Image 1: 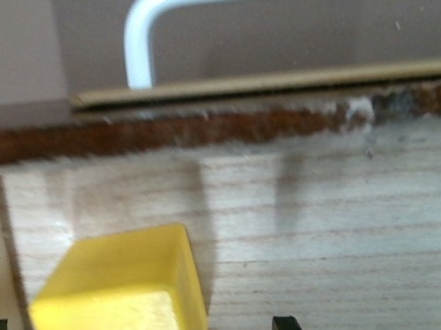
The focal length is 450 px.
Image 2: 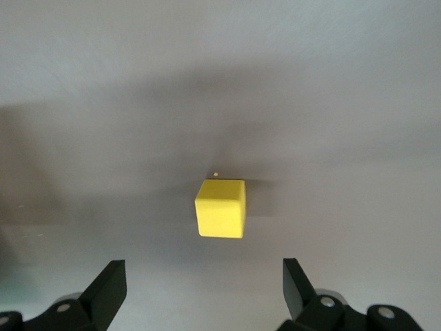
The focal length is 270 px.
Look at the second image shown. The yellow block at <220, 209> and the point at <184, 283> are 19.8 cm apart.
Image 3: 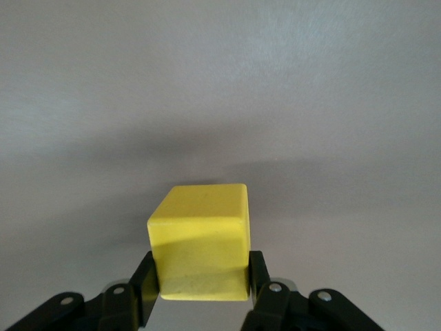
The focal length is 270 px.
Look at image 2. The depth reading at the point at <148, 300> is 44.3 cm.
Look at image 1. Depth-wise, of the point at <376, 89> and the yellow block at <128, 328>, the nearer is the point at <376, 89>.
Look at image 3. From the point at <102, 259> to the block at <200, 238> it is 16.3 cm.
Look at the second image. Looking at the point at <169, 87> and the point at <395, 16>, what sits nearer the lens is the point at <395, 16>.
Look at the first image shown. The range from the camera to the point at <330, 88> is 11.2 cm.
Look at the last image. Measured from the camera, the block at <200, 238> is 12.7 cm away.
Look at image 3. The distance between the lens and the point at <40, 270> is 25.0 cm.
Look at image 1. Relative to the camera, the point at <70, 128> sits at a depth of 10.3 cm.
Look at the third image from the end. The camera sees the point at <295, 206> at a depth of 18.0 cm.
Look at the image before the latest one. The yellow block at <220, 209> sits 28.1 cm from the camera.
